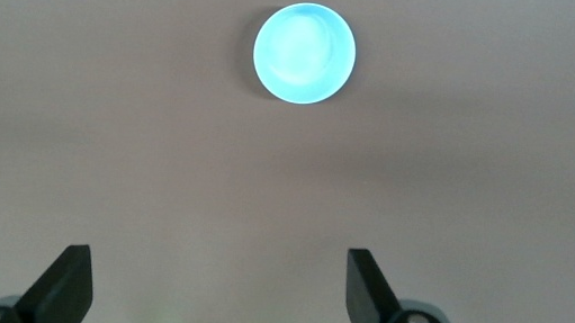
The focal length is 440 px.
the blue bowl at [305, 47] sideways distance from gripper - 3.3 inches to the right
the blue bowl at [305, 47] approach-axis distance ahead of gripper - 15.8 inches
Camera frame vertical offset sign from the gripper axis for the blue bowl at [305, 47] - Up
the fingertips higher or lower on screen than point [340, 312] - Higher
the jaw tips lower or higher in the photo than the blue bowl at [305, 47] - Lower
